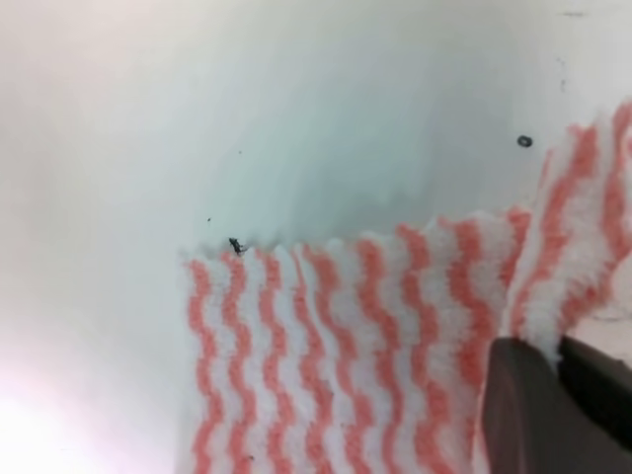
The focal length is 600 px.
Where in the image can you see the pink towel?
[346,346]

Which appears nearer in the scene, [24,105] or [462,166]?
[462,166]

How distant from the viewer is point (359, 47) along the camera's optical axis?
17.3 cm

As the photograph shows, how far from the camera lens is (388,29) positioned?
16.8cm

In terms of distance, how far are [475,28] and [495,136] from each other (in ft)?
0.096

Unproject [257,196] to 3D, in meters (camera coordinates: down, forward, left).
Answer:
(-0.018, 0.188, 0.015)

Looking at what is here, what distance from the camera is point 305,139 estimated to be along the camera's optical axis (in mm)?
181

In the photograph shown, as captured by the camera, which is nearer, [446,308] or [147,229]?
[446,308]

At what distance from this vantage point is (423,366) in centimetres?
15.3

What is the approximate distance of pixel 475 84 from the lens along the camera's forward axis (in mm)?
160

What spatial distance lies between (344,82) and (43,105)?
0.121 metres

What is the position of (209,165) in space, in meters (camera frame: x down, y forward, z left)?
(-0.029, 0.195, 0.031)

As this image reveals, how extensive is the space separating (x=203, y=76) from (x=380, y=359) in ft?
0.352

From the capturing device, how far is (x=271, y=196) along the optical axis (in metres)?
0.186

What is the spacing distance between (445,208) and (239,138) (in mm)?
70

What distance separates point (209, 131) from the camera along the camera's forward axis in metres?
0.195

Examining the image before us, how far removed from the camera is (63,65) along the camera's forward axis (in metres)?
0.222
